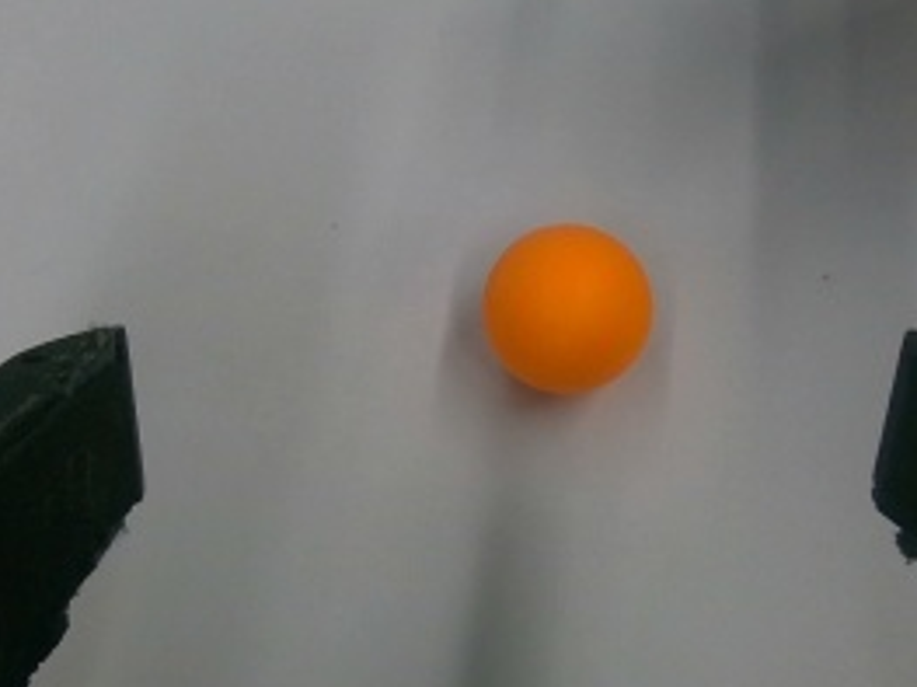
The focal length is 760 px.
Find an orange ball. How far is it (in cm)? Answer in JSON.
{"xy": [570, 308], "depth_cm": 16.2}
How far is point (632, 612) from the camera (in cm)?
17.2
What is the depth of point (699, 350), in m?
0.20
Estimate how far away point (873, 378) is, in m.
0.19
